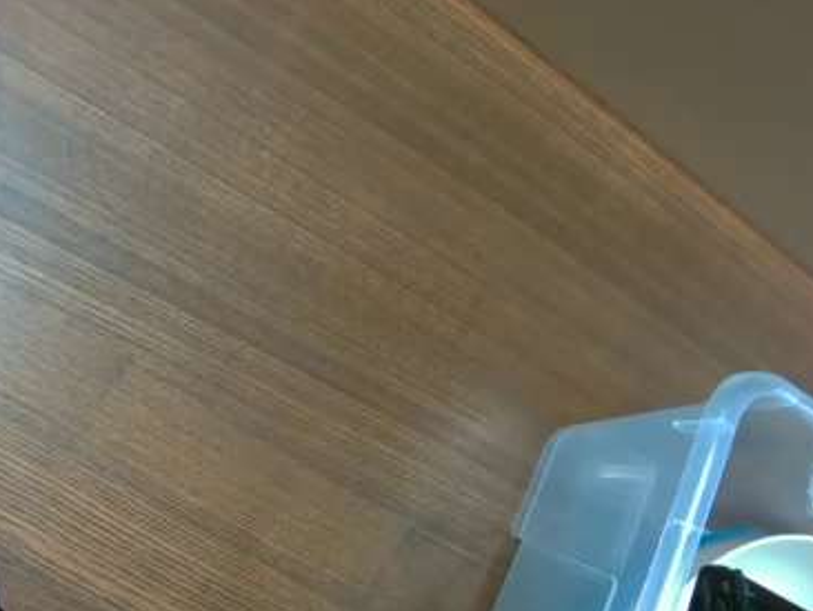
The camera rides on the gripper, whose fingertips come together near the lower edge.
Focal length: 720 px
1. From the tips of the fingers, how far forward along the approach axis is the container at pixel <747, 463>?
~20.8cm
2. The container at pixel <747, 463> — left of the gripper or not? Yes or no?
no
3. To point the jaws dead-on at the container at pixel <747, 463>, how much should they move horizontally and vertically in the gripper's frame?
right 18.9cm; down 12.5cm
